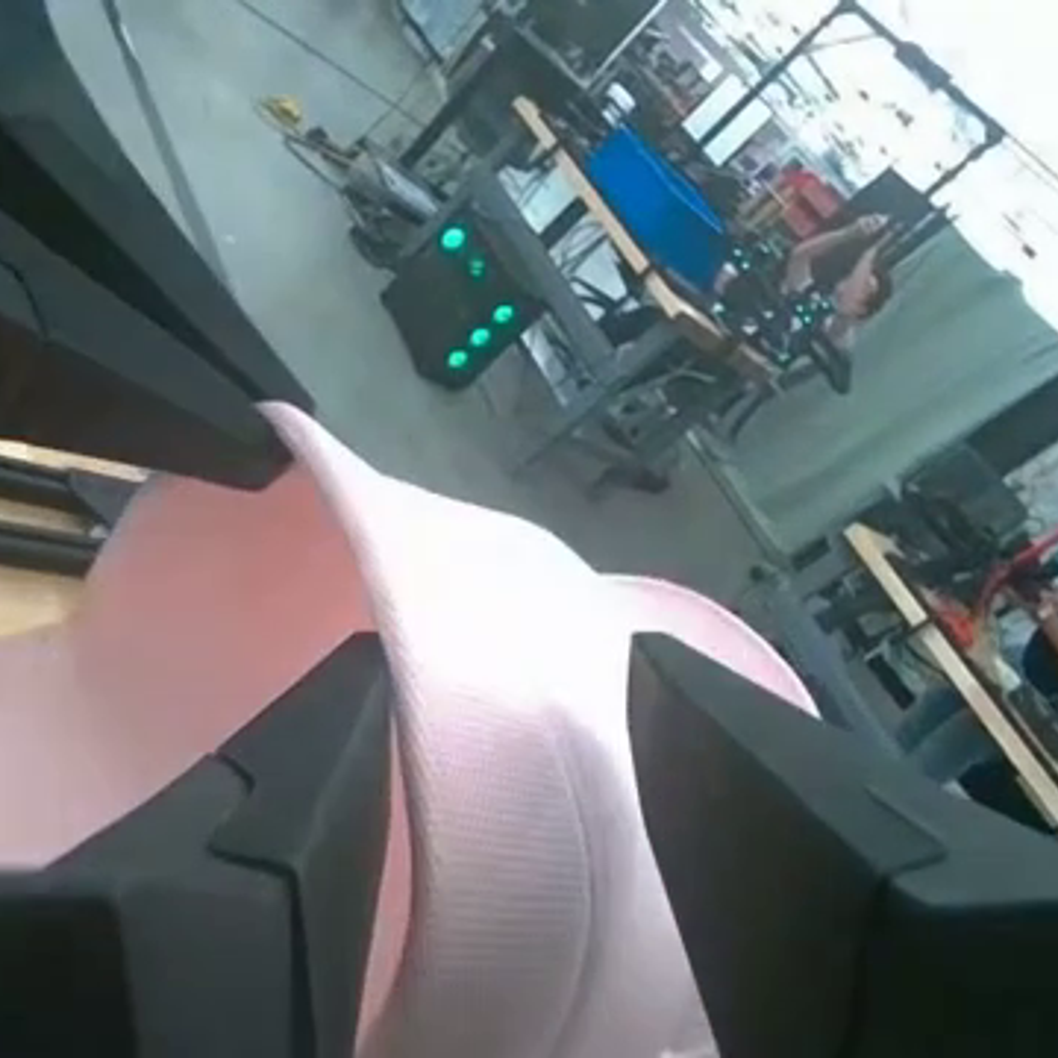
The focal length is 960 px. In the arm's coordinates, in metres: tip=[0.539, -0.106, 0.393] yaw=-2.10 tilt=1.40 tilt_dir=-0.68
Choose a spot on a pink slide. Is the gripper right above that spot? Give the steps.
Pink slide: pixel (515, 965)
Where the gripper would land: (491, 685)
Offset right in the picture ≈ 0.014 m
Offset up in the picture ≈ -0.022 m
Picture right, in the arm's axes = (cos(yaw), sin(yaw)) = (cos(-2.10), sin(-2.10)) = (-0.505, -0.863)
Picture up, in the arm's axes = (-sin(yaw), cos(yaw)) = (0.863, -0.505)
Move = offset right · picture right + offset up · picture up = 0.014 · (-0.505, -0.863) + (-0.022) · (0.863, -0.505) = (-0.026, -0.001) m
Goal = tip + move = (0.539, -0.106) + (-0.026, -0.001) = (0.513, -0.107) m
Length of the move = √((-0.026)² + (-0.001)²) = 0.026 m
Lined up (within 0.02 m)? 0.026 ≥ 0.02, so no
